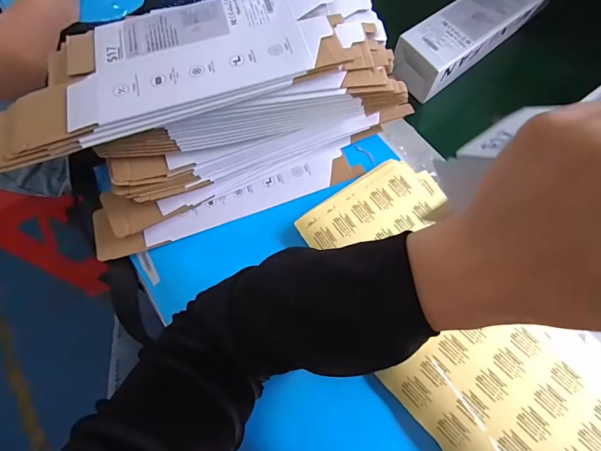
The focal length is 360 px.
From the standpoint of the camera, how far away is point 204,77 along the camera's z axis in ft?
0.95

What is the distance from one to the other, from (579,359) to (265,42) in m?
0.37

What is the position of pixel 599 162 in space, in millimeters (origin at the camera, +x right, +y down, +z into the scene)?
(96, -20, 110)

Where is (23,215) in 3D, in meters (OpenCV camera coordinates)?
(-0.637, -0.026, 0.865)

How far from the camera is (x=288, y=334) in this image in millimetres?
226

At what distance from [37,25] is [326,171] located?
0.44m

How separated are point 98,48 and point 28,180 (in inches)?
20.75

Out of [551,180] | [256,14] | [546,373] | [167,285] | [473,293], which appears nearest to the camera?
[551,180]

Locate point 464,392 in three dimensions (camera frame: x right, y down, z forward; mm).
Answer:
(130, 132, 283)

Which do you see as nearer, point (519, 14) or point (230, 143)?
point (230, 143)

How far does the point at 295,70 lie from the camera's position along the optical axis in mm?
287

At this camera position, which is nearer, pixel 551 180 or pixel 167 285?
pixel 551 180

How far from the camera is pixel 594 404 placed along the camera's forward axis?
268 mm

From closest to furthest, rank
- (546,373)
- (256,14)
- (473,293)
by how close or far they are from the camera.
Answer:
(473,293) → (546,373) → (256,14)

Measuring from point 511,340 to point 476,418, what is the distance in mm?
68

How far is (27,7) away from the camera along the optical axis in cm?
47.1

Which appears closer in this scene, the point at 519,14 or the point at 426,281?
the point at 426,281

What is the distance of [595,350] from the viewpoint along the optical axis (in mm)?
298

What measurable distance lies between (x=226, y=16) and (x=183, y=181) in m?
0.15

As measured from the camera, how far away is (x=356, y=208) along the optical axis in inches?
13.78

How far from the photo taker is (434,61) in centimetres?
37.3

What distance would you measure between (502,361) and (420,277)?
7.16 inches

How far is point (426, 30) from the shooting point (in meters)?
0.38
